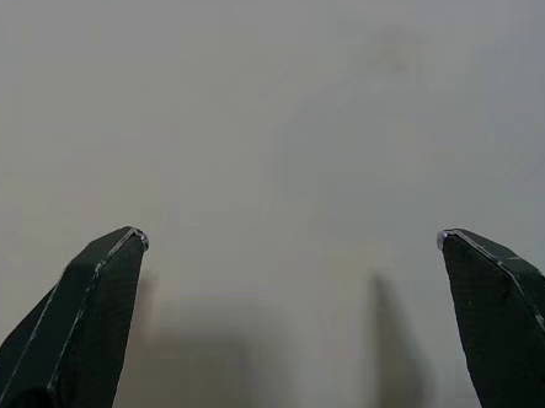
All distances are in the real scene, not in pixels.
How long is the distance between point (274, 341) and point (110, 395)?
0.073 meters

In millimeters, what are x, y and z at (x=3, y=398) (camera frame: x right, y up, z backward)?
(-34, -25, -63)

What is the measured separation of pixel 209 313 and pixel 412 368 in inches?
2.46

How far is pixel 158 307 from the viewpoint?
0.489ft

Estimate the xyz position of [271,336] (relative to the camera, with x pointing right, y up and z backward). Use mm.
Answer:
(0, -39, -151)

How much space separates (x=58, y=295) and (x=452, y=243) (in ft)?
0.246

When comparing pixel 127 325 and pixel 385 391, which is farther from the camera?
pixel 385 391

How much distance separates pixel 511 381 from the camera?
0.265 ft

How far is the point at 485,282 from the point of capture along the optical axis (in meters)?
0.091

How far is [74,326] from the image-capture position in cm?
7.2

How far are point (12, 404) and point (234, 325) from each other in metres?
0.091

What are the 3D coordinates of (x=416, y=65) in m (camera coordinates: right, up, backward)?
(0.056, 0.054, -0.193)

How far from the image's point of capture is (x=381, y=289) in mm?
157

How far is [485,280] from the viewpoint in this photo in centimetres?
9.1

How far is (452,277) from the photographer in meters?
0.106

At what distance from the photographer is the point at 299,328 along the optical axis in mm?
152

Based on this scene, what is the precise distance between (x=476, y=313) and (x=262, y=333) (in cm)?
7.3

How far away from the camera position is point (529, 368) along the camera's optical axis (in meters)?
0.076

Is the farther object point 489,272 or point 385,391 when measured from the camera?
point 385,391
